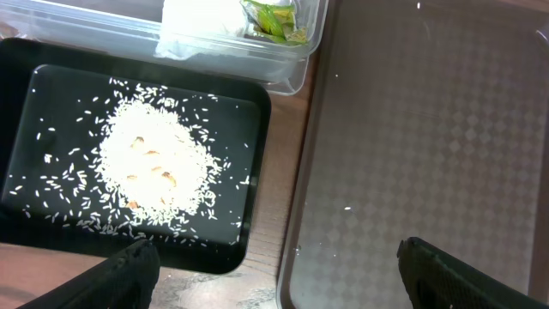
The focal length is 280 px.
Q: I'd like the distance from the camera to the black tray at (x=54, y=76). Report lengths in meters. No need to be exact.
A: It's about 0.30 metres away.
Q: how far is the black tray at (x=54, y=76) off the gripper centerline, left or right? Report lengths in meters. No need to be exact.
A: That's 0.24 metres to the left.
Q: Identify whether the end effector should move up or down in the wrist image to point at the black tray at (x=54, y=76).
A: Shift up, then it points at the black tray at (x=54, y=76).
